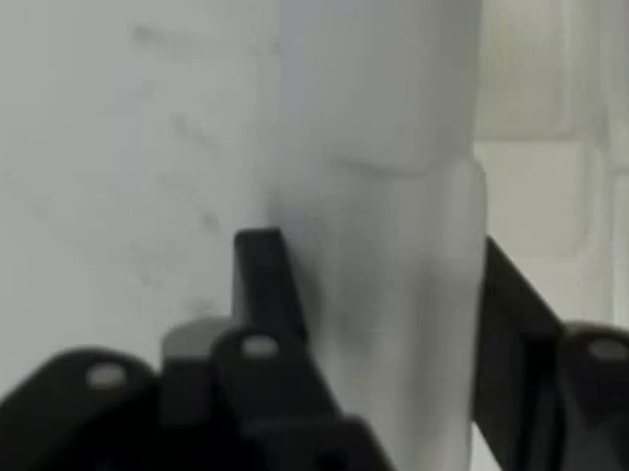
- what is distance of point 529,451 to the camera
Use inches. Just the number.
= 5.5
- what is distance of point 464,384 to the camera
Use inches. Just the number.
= 6.3
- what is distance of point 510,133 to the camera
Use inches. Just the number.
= 15.2
